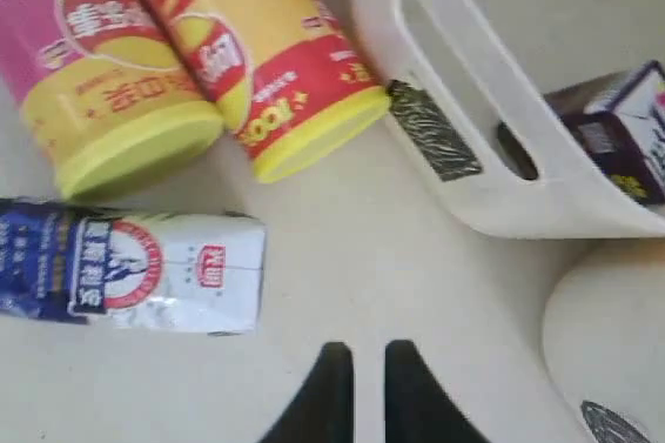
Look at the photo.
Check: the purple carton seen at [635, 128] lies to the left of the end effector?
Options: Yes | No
No
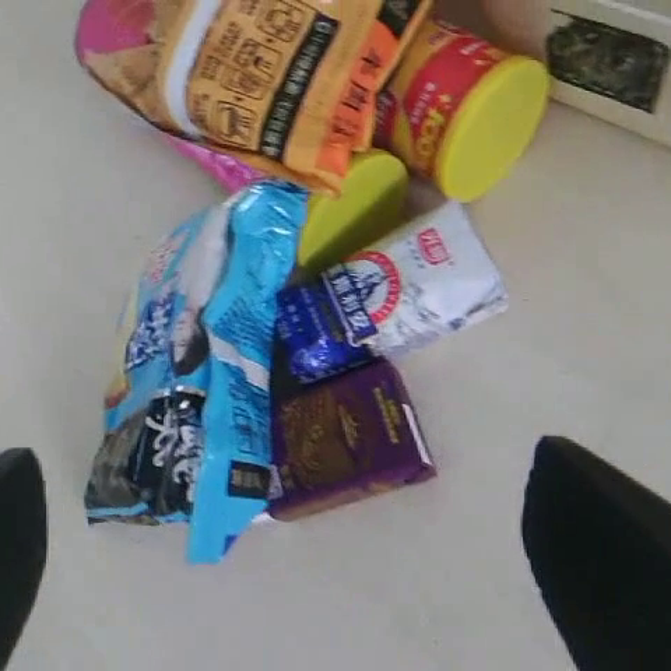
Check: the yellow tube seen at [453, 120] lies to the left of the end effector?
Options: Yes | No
No
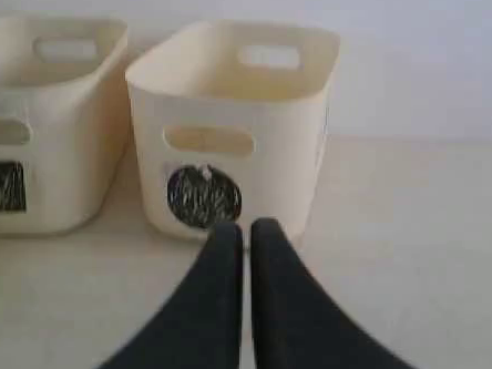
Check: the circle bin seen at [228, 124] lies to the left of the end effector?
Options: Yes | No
Yes
